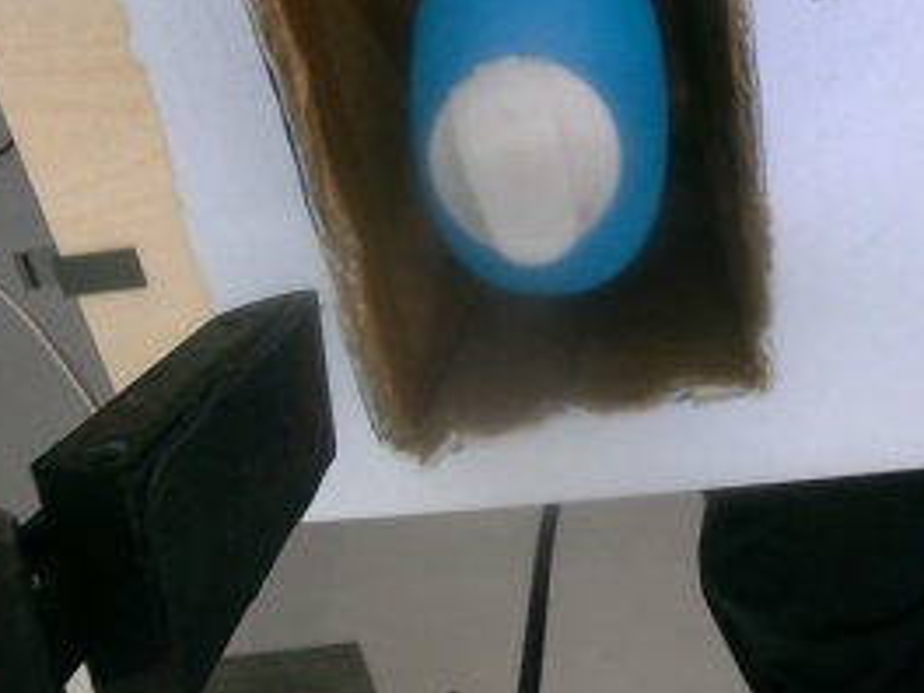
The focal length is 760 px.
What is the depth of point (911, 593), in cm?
45.9
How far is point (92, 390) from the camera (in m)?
1.133
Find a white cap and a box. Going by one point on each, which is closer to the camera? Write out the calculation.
White cap: pixel (523, 145), depth ~ 12.3 cm
Box: pixel (477, 355), depth ~ 21.8 cm
Depths: 12.3 < 21.8
Closer to the camera: white cap
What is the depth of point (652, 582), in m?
1.233
